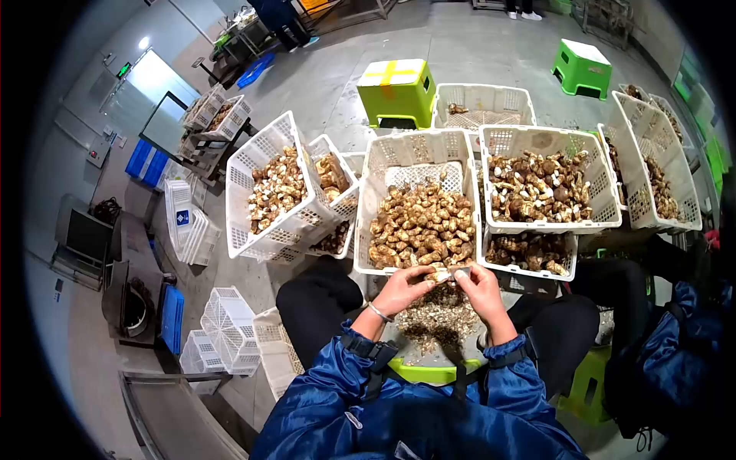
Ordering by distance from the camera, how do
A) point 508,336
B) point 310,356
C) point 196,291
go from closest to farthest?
point 508,336, point 310,356, point 196,291

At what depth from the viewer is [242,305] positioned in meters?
1.17

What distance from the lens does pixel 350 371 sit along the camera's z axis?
37.4 cm

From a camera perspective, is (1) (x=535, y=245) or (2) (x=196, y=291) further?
(2) (x=196, y=291)

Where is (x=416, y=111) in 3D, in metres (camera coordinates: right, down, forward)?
(0.181, -0.582, 1.071)

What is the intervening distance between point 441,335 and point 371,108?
1149mm

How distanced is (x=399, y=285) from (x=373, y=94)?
3.380ft

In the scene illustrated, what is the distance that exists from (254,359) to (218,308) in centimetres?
36.5

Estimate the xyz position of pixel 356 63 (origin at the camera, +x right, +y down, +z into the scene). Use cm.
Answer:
(-22.8, -154.4, 181.5)

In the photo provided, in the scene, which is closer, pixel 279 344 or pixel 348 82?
pixel 279 344

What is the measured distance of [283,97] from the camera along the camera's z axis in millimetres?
1932

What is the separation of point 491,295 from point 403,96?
1005mm

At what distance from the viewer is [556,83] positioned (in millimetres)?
1058

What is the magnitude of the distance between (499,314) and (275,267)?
45.23 inches

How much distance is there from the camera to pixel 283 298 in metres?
0.49

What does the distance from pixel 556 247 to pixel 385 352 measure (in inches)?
26.19

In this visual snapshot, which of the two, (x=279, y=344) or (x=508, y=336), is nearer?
(x=508, y=336)

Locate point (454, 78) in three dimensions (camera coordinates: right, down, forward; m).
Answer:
(0.500, -1.007, 1.304)

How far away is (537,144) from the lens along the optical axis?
2.195 feet

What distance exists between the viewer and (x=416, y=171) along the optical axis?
90.5cm

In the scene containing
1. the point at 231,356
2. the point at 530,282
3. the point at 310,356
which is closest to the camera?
the point at 310,356

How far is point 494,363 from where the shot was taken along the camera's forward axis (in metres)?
0.33

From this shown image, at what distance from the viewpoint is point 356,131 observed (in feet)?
4.46
